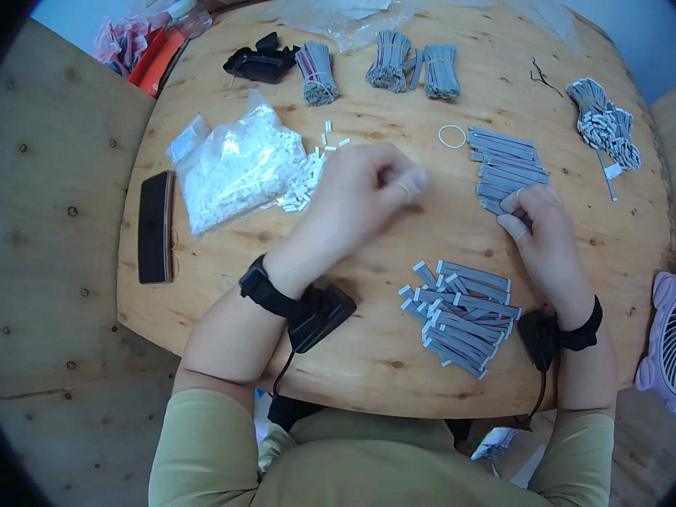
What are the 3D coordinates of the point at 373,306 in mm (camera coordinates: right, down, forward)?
(37, 56, 268)

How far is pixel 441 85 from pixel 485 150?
90 millimetres

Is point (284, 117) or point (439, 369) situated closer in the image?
point (439, 369)

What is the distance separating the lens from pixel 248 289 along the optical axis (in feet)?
0.611

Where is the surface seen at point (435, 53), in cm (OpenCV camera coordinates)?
(11.7, -24.8, 23.4)

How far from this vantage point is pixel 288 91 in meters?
0.302

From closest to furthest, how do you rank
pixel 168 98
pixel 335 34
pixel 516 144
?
pixel 516 144, pixel 335 34, pixel 168 98

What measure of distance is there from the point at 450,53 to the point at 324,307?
334 millimetres

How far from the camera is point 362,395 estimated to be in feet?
0.862

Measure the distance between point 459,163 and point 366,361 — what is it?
0.794 ft

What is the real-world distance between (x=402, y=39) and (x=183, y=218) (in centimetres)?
38.4

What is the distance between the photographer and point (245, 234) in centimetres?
29.6

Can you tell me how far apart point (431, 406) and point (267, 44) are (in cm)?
55.4

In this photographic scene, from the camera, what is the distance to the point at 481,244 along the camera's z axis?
0.248 m

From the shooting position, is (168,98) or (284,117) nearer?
(284,117)

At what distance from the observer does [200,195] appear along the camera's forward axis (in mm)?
265

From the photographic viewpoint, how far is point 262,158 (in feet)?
0.819

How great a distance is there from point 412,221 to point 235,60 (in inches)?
14.17

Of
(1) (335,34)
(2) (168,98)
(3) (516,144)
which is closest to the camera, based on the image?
(3) (516,144)

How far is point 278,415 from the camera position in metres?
0.400

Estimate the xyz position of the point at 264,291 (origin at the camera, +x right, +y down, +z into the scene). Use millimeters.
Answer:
(-56, 29, 191)

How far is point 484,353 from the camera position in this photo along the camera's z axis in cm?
22.6
